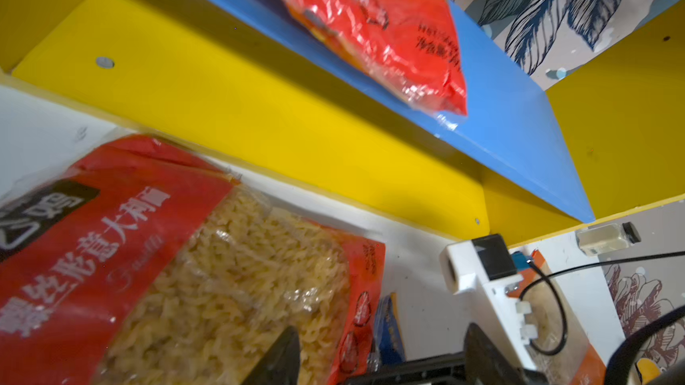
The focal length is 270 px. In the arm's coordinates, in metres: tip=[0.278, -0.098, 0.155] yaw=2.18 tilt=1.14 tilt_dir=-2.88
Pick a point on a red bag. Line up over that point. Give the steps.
Red bag: at (164, 280)
Spot straight below the gripper: (261, 348)
Error right in the image ≈ -0.068 m
Error up in the image ≈ 0.023 m
Image right, in the arm's axes = (cos(yaw), sin(yaw)) = (cos(2.18), sin(2.18)) = (-0.572, 0.820)
Image up, in the arm's axes = (-sin(yaw), cos(yaw)) = (-0.820, -0.572)
Move = error right * image right + error up * image up = -0.068 * (-0.572, 0.820) + 0.023 * (-0.820, -0.572) = (0.020, -0.069) m
Target = tip + move = (0.278, -0.098) + (0.020, -0.069) = (0.298, -0.167) m
Distance to move = sqrt(0.020^2 + (-0.069)^2) = 0.072 m
Lined up to begin with (within 0.02 m)? 0.072 >= 0.02, so no
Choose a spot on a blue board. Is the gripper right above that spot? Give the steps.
Blue board: at (517, 134)
Spot straight below the gripper: (261, 348)
Error right in the image ≈ 0.163 m
Error up in the image ≈ 0.168 m
Image right, in the arm's axes = (cos(yaw), sin(yaw)) = (cos(2.18), sin(2.18)) = (-0.572, 0.820)
Image up, in the arm's axes = (-sin(yaw), cos(yaw)) = (-0.820, -0.572)
Move = error right * image right + error up * image up = 0.163 * (-0.572, 0.820) + 0.168 * (-0.820, -0.572) = (-0.231, 0.038) m
Target = tip + move = (0.278, -0.098) + (-0.231, 0.038) = (0.047, -0.060) m
Distance to move = sqrt((-0.231)^2 + 0.038^2) = 0.234 m
Lined up (within 0.02 m)? 0.234 >= 0.02, so no
